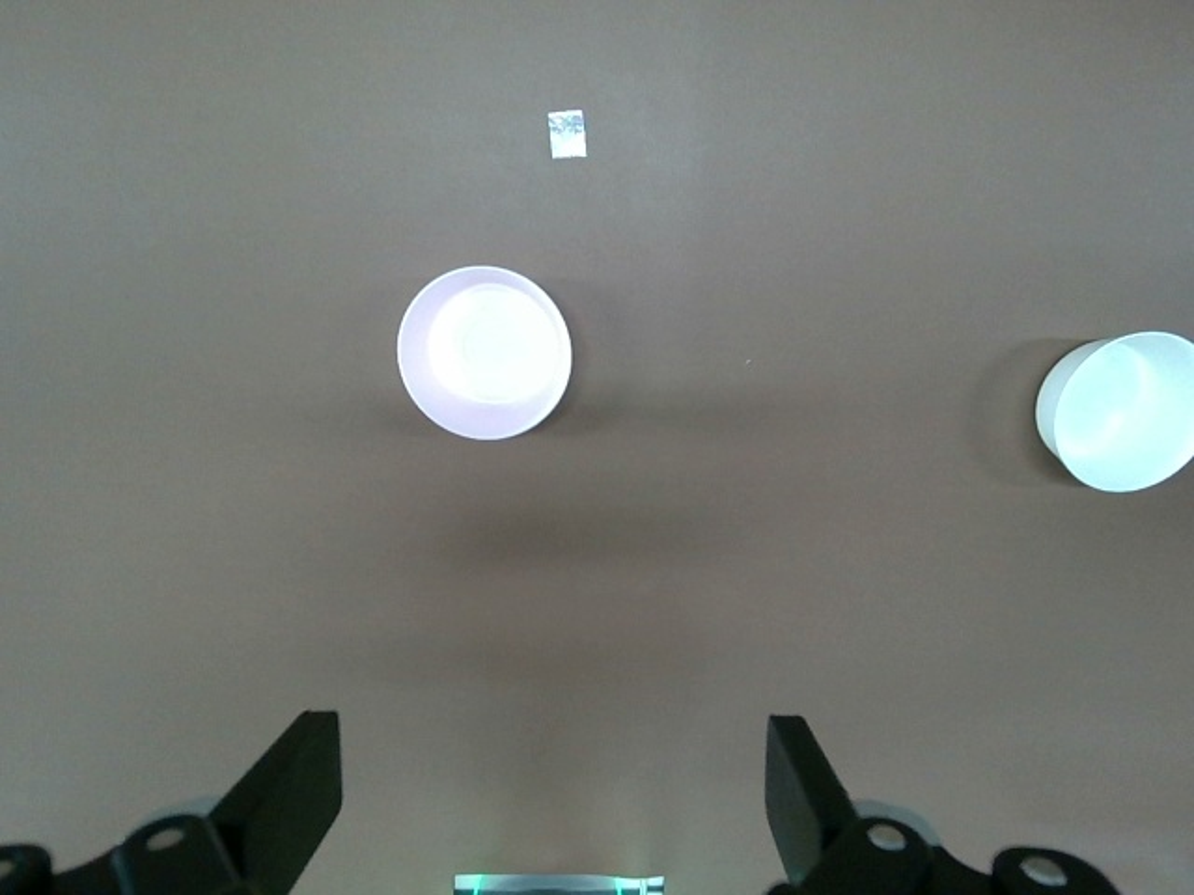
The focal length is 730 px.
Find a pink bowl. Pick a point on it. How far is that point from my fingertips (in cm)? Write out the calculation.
Where the fingertips would meet: pixel (557, 728), depth ≈ 16.4 cm
Pink bowl: pixel (484, 353), depth ≈ 53.6 cm
Forward = object depth - fingertip depth = 53.6 - 16.4 = 37.2 cm
Right of the fingertips ≈ -7.8 cm
Down from the fingertips ≈ -13.8 cm
Distance = √(forward² + right² + down²) = √(37.2² + (-7.8)² + (-13.8)²) = 40.4 cm
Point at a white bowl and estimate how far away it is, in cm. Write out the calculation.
Location: (1122, 411)
Edges: (1113, 340), (1113, 493)
Span in pixels = 493 - 340 = 153 px
True span ≈ 11.4 cm
Depth = focal length · true span / span in pixels = 730 · 11.4 / 153 = 54.4 cm
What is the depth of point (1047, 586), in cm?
59.8
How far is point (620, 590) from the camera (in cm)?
59.0
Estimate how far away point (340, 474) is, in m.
0.56
